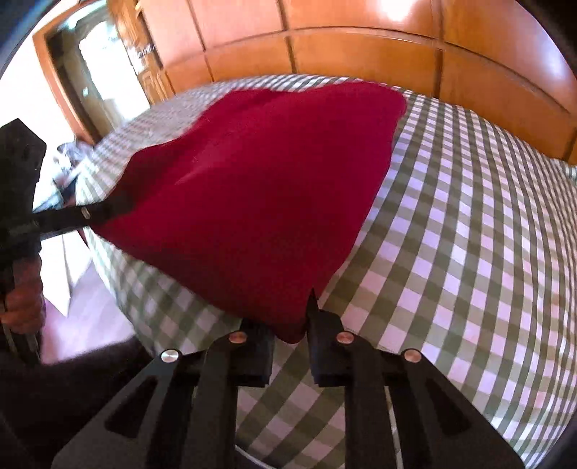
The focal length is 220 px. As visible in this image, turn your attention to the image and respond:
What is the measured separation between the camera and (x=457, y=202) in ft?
0.536

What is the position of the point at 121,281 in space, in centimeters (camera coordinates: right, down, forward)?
(-16.4, 3.9, 17.5)

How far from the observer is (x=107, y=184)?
32.2 centimetres

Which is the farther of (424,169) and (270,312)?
(424,169)

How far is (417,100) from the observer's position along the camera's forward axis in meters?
0.310

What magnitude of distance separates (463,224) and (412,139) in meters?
0.143

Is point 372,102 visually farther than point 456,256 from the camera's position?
Yes

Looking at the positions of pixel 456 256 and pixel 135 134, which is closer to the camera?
pixel 456 256

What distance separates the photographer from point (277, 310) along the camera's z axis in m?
0.100

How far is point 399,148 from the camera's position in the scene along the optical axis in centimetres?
22.1

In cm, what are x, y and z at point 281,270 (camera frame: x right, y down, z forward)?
(-0.3, 1.4, 11.2)

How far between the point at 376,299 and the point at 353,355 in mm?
74

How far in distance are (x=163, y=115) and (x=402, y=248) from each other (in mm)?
711

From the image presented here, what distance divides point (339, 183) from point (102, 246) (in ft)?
0.935

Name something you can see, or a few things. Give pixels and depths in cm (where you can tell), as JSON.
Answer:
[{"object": "bed", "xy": [469, 235], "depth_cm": 14.3}, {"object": "wood-framed doorway", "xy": [90, 83]}]

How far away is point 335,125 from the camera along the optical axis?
154 millimetres

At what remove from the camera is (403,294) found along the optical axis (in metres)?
0.130

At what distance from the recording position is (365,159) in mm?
153
